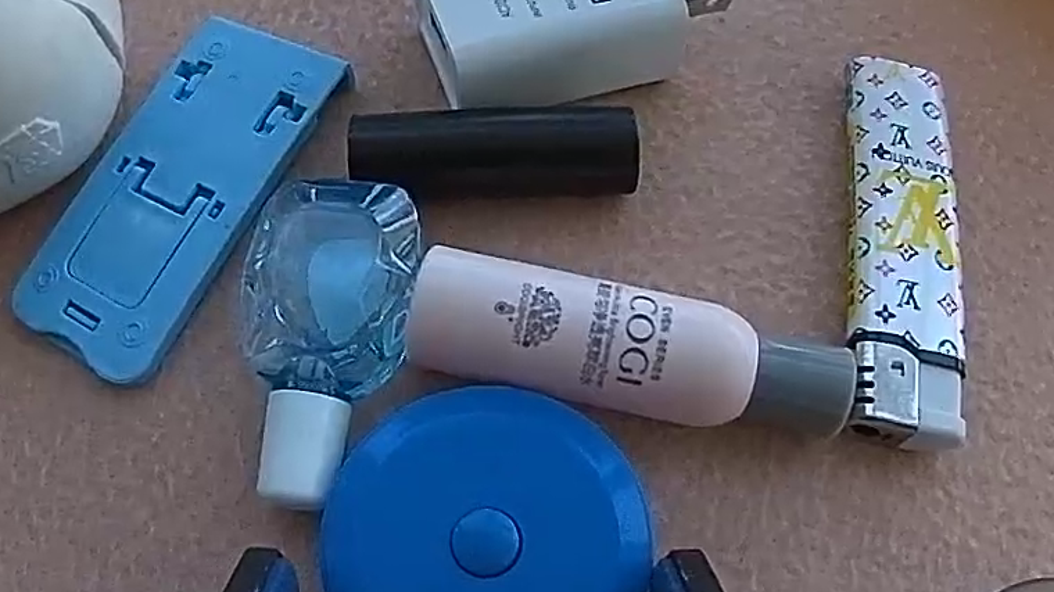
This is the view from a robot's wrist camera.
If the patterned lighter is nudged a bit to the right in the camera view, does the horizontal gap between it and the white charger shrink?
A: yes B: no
B
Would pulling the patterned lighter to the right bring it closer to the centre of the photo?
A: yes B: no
B
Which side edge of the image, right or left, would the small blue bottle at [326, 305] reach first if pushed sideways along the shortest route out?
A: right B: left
B
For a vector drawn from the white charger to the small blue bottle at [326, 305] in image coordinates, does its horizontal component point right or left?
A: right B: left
B
